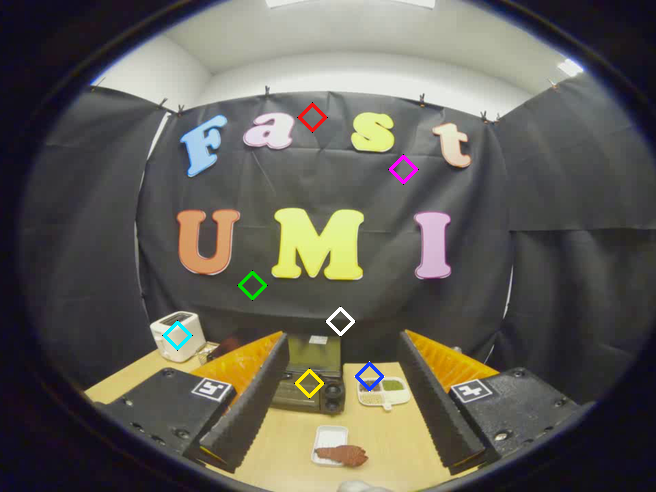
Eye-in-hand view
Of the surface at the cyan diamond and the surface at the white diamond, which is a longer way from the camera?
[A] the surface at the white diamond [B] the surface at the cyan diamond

A

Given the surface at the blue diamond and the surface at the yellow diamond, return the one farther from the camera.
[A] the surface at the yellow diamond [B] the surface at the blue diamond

B

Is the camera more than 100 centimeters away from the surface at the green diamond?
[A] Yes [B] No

B

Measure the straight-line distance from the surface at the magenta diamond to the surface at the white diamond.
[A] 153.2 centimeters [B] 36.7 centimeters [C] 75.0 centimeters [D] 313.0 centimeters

C

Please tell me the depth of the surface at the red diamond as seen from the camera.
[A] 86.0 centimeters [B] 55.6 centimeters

A

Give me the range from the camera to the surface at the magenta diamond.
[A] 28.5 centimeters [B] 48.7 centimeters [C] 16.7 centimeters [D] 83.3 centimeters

D

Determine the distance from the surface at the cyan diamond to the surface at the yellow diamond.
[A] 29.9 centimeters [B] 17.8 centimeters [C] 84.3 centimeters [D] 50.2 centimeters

D

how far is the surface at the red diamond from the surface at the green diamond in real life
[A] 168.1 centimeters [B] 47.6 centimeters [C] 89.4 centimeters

C

